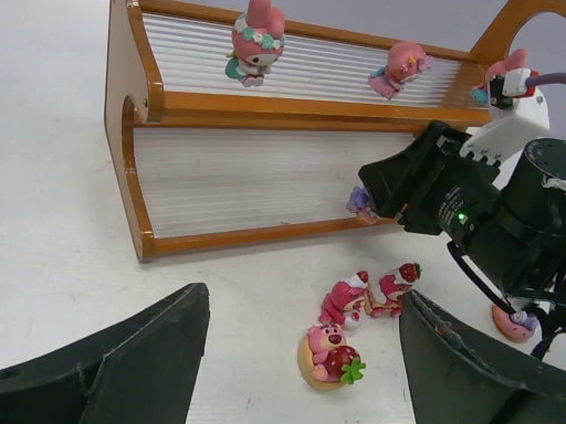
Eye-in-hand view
The side of the image the flower collar at <264, 40> must move toward to reach the strawberry at <411, 272> is the right.
In this shot, the vertical image direction of the flower collar at <264, 40> with respect to the strawberry at <411, 272> is up.
